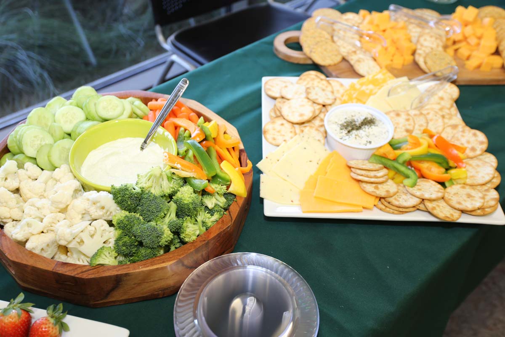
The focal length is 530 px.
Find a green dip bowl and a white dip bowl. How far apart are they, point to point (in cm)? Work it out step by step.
Green dip bowl: pixel (111, 135), depth ≈ 72.8 cm
White dip bowl: pixel (348, 144), depth ≈ 75.8 cm
Gap in the image plane ≈ 33.1 cm
Depth gap = 75.8 - 72.8 = 3.0 cm
Straight-line distance = √(gap in the image plane² + depth gap²) = √(33.1² + 3.0²) = 33.2 cm
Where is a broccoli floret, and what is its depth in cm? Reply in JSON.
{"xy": [159, 182], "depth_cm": 64.1}
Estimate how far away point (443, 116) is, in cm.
85.9
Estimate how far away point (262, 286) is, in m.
0.577
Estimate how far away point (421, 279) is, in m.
0.675
